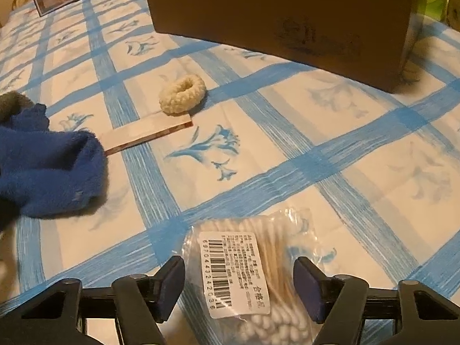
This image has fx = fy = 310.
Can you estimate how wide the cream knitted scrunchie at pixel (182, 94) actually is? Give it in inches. Around 1.8 inches.
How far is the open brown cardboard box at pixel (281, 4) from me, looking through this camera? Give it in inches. Around 10.4 inches.
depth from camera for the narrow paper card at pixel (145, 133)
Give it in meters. Around 0.255 meters.
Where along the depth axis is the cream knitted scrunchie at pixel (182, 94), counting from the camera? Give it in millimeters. Around 259 millimeters.
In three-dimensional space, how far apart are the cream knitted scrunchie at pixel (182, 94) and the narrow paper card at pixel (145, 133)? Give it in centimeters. Around 4.7 centimeters.
